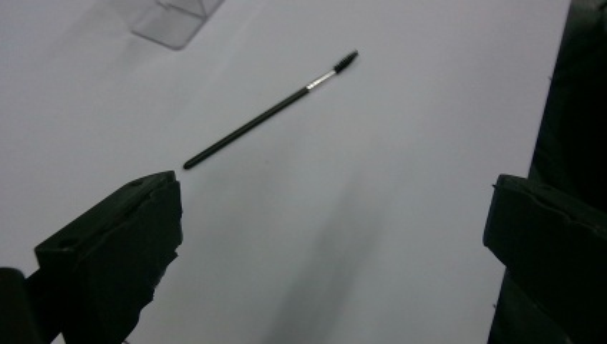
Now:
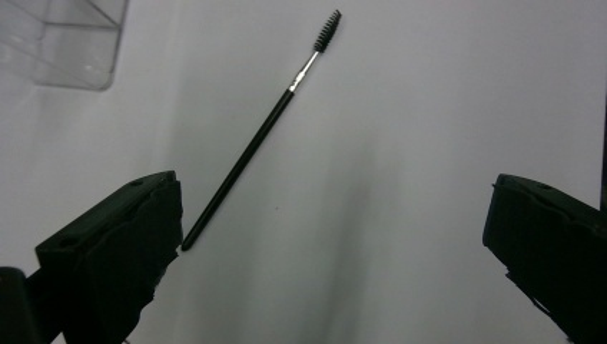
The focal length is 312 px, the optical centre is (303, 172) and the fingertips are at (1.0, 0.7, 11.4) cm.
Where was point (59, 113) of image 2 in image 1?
[136, 55]
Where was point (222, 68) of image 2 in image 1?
[264, 61]
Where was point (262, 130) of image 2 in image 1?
[275, 108]
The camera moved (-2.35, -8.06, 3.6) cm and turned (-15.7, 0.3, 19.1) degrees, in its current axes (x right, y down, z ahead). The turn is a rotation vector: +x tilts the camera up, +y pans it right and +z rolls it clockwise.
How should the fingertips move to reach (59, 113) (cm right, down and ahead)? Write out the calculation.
Same point in image 1: (136, 55)
Lens distortion: small
Without the rotation = (136, 55) rotated by (15.7, -0.3, -19.1) degrees = (64, 20)
Parallax in y = 20 - 113 = -93 px
Pixels from centre = 20 - 172 = -152 px
Depth = (focal length * move down - pixels from centre * move ahead) / parallax = (312 * (-8.06) - (-152) * 3.6) / (-93) = (-2514.72 - (-547.2)) / (-93) = -1967.52 / (-93) = 21.2 cm
Right of the camera: about -16.8 cm
Down from the camera: about -4.0 cm
Offset = (right, down, depth) - fingertips = (-16.8, -4.0, 21.2) - (1.0, 0.7, 11.4) = (-17.8, -4.7, 9.8) cm
Between the fingers? no
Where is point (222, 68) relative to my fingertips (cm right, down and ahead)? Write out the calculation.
Same point in image 1: (264, 61)
Lens distortion: small
Without the rotation = (264, 61) rotated by (15.7, -0.3, -19.1) degrees = (202, -24)
Parallax in y = -24 - 68 = -92 px
Pixels from centre = -24 - 172 = -196 px
Depth = (focal length * move down - pixels from centre * move ahead) / parallax = (312 * (-8.06) - (-196) * 3.6) / (-92) = (-2514.72 - (-705.6)) / (-92) = -1809.12 / (-92) = 19.7 cm
Right of the camera = (x - centre x) * depth / focal length = (222 - 303) * 19.7 / 312 = -5.1 cm
Down from the camera = (y - centre y) * depth / focal length = (68 - 172) * 19.7 / 312 = -6.6 cm
Offset = (right, down, depth) - fingertips = (-5.1, -6.6, 19.7) - (1.0, 0.7, 11.4) = (-6.1, -7.3, 8.3) cm
Between the fingers? no
